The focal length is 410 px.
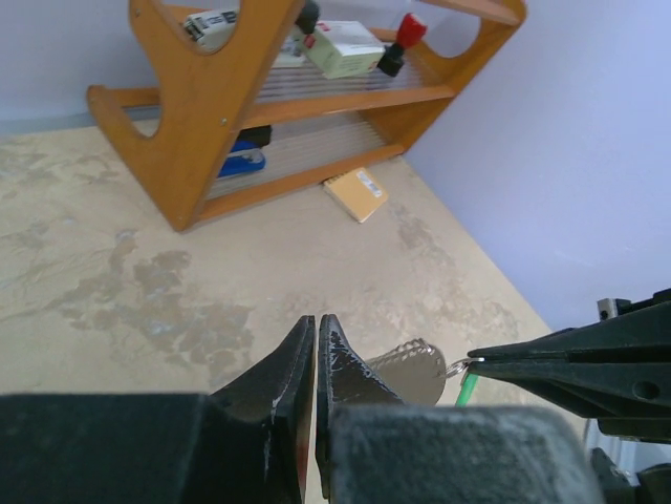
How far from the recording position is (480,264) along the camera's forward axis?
28.90 inches

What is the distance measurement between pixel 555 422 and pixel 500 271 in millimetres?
822

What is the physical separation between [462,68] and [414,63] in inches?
3.33

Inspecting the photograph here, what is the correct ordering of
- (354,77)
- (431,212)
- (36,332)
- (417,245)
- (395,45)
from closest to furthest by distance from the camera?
(36,332) → (354,77) → (395,45) → (417,245) → (431,212)

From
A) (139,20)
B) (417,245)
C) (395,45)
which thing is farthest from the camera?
(417,245)

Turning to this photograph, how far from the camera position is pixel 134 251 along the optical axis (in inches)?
15.53

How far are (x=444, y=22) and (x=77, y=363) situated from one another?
0.726 metres

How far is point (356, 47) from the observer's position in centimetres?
47.5

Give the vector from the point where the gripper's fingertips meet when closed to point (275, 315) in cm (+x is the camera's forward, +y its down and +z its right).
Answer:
(29.3, 4.0, -6.3)

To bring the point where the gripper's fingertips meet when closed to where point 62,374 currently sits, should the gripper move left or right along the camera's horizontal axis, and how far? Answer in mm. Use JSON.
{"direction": "left", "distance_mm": 205}

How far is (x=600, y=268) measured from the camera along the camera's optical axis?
2.277ft

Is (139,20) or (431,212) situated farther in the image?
(431,212)

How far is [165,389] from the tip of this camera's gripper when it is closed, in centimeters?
25.6

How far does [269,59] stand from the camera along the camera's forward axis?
0.285 meters

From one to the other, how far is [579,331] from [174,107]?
35.2 centimetres

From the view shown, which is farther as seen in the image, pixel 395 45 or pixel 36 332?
pixel 395 45

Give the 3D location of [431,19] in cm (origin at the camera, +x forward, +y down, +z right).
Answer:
(70.7, -41.2, 15.9)

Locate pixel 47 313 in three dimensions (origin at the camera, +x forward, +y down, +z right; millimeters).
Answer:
(326, 47, -237)

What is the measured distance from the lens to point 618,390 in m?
0.183

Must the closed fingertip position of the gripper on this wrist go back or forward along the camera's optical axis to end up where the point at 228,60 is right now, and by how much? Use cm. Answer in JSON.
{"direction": "forward", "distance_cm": 15.3}

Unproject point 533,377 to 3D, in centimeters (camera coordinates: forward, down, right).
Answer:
(20.8, 6.2, 9.9)

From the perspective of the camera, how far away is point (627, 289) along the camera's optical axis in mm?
680

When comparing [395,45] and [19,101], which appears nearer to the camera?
[19,101]

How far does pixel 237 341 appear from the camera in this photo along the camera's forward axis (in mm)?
402

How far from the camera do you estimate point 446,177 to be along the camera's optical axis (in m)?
0.805

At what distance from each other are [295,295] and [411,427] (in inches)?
17.50

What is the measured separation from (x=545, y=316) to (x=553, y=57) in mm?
455
